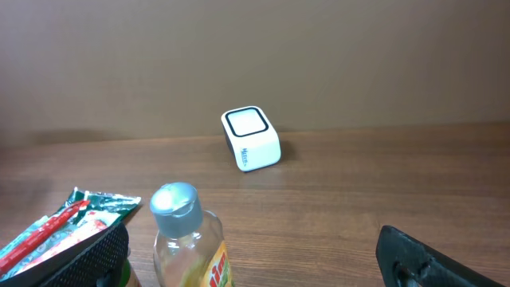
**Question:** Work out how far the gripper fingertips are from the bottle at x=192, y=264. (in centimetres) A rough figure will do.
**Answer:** 10 cm

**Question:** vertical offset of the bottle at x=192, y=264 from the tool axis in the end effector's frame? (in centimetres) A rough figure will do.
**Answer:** down 8 cm

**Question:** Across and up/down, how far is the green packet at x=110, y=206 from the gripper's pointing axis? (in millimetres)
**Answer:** left 238 mm, then down 203 mm

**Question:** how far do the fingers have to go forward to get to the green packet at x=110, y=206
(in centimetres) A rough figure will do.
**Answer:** 27 cm

